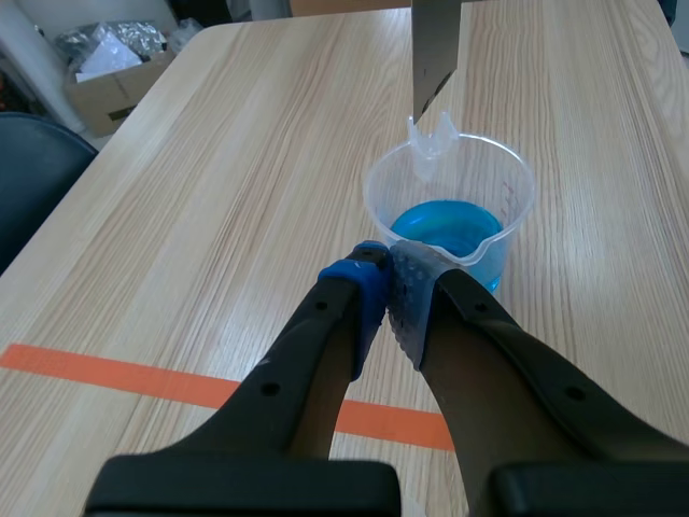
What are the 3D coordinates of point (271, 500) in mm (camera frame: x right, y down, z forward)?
(-7, 22, 40)

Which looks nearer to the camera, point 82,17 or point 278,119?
point 278,119

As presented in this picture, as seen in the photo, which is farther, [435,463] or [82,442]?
[82,442]

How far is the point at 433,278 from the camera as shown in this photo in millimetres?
94

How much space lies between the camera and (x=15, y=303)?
362 mm

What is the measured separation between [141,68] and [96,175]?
170.9 cm

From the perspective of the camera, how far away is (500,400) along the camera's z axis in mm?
71

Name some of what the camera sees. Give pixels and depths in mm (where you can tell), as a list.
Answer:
- wooden table [216,162]: 435 mm
- metal plate [436,44]

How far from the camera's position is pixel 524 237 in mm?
312

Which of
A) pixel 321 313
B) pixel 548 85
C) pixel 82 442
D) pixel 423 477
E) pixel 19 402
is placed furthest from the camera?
pixel 548 85

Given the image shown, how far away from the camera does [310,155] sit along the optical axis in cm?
41.4

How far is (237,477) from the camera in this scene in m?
0.041

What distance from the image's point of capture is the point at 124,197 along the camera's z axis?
1.393 ft

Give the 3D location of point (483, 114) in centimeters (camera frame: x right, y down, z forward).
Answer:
(13.1, -14.7, 40.8)

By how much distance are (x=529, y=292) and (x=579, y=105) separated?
0.725ft

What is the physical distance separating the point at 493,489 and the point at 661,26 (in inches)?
22.96

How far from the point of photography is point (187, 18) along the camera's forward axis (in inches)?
79.99

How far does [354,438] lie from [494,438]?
18.9cm
